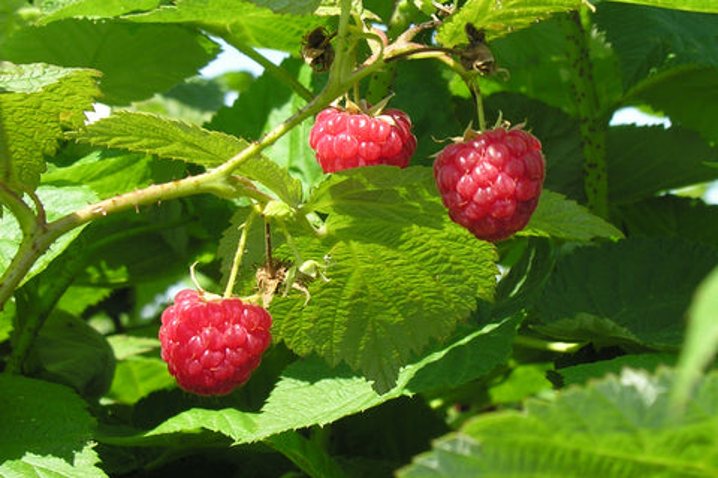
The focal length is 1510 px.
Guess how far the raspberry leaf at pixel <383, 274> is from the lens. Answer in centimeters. The raspberry leaf at pixel <383, 274> has a depth from the camera of 28.1 centimeters.
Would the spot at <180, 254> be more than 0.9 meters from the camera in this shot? nope
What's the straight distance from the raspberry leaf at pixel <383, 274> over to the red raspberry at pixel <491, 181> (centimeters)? The raspberry leaf at pixel <383, 274> and the red raspberry at pixel <491, 181> are 3.2 centimeters apart.
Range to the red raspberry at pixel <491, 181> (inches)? The distance from the camera to the red raspberry at pixel <491, 181> is 10.3 inches.
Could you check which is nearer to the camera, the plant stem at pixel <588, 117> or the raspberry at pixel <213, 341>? Looking at the plant stem at pixel <588, 117> and the raspberry at pixel <213, 341>, what sits nearer the lens is the raspberry.
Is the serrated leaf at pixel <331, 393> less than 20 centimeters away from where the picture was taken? nope
